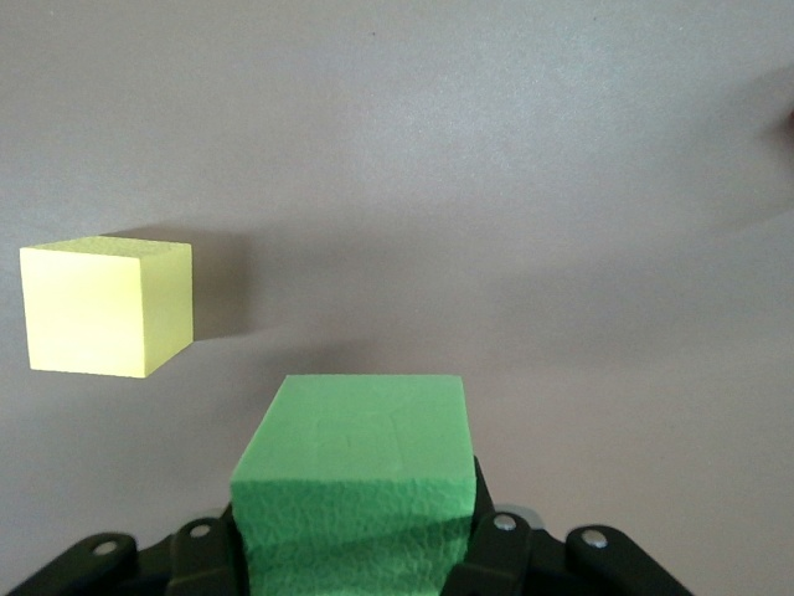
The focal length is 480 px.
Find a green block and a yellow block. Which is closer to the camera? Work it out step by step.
Green block: pixel (354, 481), depth ≈ 11.7 cm
Yellow block: pixel (108, 301), depth ≈ 23.8 cm
Comparison: 11.7 < 23.8
Answer: green block
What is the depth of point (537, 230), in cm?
28.0
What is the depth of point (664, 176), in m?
0.27
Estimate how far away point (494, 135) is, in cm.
26.7
